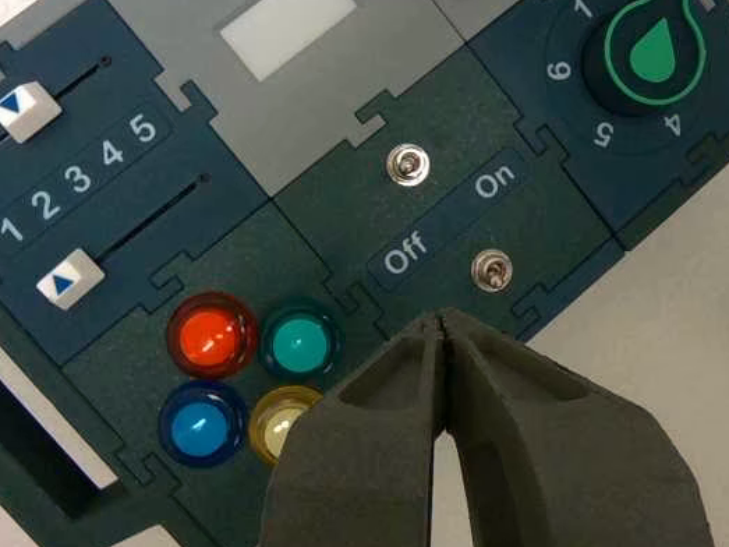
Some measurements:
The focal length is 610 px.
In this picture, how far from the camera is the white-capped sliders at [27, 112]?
about 20.4cm
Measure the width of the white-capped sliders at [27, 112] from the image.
about 1.8cm
